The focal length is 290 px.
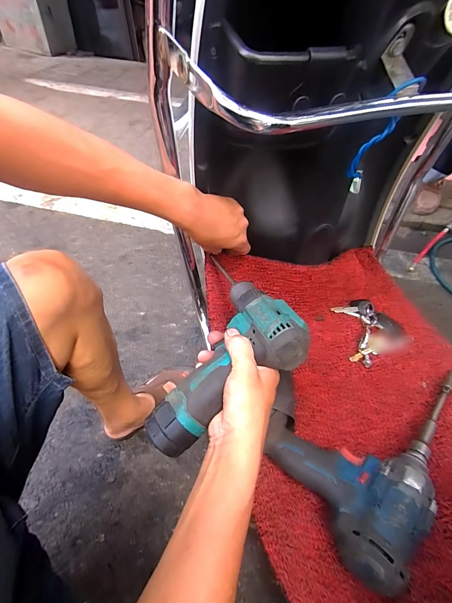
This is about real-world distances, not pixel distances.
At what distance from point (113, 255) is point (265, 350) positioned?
3.029ft

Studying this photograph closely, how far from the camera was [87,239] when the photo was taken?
3.689ft

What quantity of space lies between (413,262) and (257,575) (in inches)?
40.76

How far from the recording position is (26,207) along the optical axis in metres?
1.247

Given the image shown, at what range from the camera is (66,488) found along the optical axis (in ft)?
2.077

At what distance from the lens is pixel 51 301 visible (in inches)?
12.95

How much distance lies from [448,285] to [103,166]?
1152mm

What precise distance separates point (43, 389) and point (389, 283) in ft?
2.062

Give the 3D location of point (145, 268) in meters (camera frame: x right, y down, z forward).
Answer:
(-0.294, -0.120, 1.049)

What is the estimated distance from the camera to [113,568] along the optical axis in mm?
550

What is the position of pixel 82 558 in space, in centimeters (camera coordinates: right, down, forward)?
(-27.8, 49.7, 56.0)

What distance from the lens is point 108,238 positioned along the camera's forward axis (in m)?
1.129

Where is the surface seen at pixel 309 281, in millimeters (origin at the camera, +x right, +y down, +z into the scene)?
(145, -34, 500)

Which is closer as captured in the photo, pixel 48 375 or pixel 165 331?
pixel 48 375

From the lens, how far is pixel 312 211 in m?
0.441

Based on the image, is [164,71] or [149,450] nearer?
[164,71]

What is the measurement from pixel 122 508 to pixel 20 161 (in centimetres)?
66.9

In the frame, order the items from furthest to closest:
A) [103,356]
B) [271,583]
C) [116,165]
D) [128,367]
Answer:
[128,367]
[271,583]
[103,356]
[116,165]

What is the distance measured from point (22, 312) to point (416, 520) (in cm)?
45.3

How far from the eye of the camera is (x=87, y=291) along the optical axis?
0.386m

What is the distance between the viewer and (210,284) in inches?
19.44

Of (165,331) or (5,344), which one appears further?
(165,331)

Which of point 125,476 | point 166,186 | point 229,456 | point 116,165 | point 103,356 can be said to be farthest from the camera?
point 125,476
